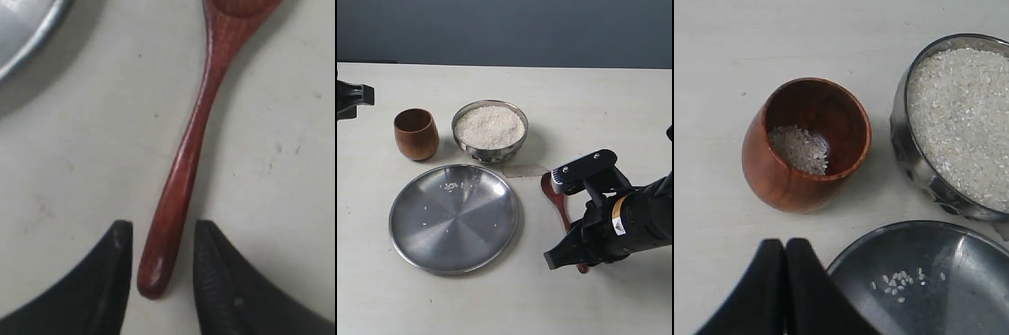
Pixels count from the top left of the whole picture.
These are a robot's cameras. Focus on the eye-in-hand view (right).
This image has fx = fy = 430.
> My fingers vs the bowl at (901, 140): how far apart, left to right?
3.1 inches right
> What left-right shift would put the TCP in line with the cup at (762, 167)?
0.4 inches left
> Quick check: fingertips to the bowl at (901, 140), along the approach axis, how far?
6.8 inches
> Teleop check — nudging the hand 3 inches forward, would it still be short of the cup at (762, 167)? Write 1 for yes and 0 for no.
1
